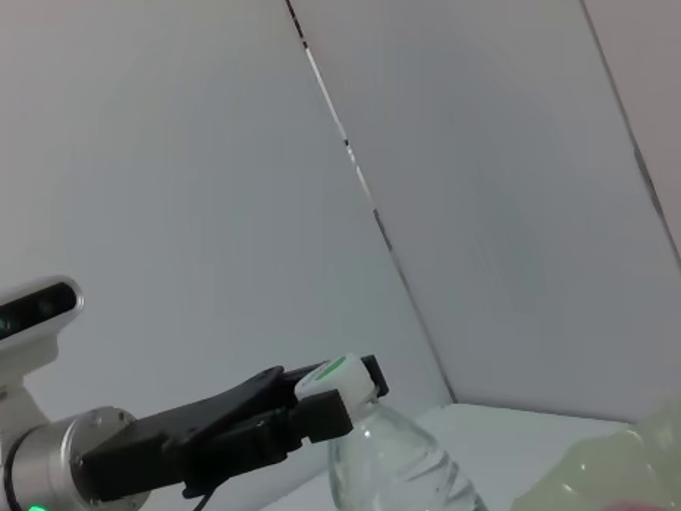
1. What's the depth to the surface at 295,269?
[A] 2950 mm
[B] 934 mm
[C] 526 mm
[D] 1660 mm
[B] 934 mm
2. In this image, which is closer: the surface at 147,485 or the surface at 275,356?
[A] the surface at 275,356
[B] the surface at 147,485
[B] the surface at 147,485
3. Let me check the distance from the surface at 295,269 to the surface at 463,66.
[A] 305 mm
[B] 185 mm
[C] 112 mm
[A] 305 mm
4. camera to the surface at 617,373 distance pls
[A] 2459 mm
[B] 1329 mm
[C] 719 mm
[C] 719 mm
5. Which of these two is further from the camera: the surface at 630,176, the surface at 463,66?
[A] the surface at 630,176
[B] the surface at 463,66
[B] the surface at 463,66
6. Can you tell how far the surface at 329,414 is from the camera?
[A] 251 mm
[B] 555 mm
[C] 374 mm
[D] 169 mm
[C] 374 mm
